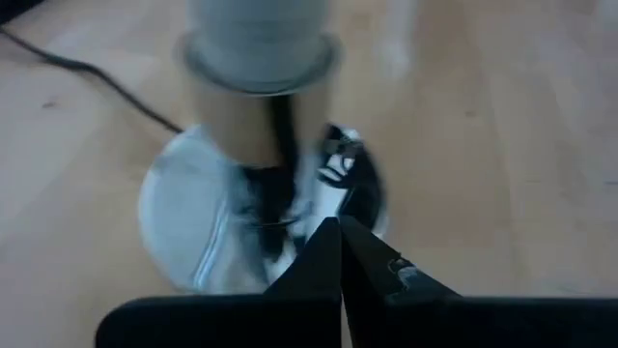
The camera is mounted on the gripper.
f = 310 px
Relative to the camera, the point at x=386, y=138 sits at a depth of 19.3 cm.
In this photo, of the point at x=374, y=82 and the point at x=189, y=228, the one closer to the camera is the point at x=189, y=228.
In camera coordinates, the point at x=134, y=246 has a depth of 14.5 cm.
From the lens, the point at x=82, y=205 is about 15.5 cm away.
Taking depth into account, the point at x=189, y=228 and the point at x=190, y=181 are 2.7 cm apart.
By my estimate, the point at x=28, y=215 is 15.0 cm from the camera.
The direct distance between the point at x=374, y=82 and the point at x=386, y=138 works out to 5.6 cm.
